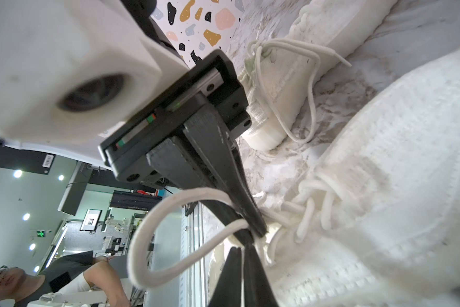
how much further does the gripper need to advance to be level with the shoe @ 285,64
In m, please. 0.131 metres
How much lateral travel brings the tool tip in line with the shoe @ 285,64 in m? 0.041 metres right
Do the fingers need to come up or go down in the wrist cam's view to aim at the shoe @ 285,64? up
